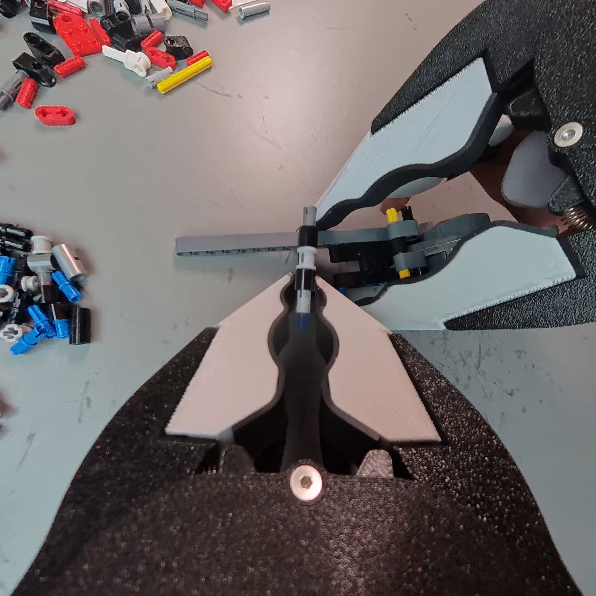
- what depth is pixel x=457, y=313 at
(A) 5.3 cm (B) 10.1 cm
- B
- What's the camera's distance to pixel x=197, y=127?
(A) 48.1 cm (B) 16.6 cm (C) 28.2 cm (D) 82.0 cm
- B
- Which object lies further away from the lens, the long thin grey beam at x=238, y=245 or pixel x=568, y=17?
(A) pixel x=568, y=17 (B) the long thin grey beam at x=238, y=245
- B
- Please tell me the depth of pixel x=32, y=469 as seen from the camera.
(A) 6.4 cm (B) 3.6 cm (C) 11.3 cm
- C
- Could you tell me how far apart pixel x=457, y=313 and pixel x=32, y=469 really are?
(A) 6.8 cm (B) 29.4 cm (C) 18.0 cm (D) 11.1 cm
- C
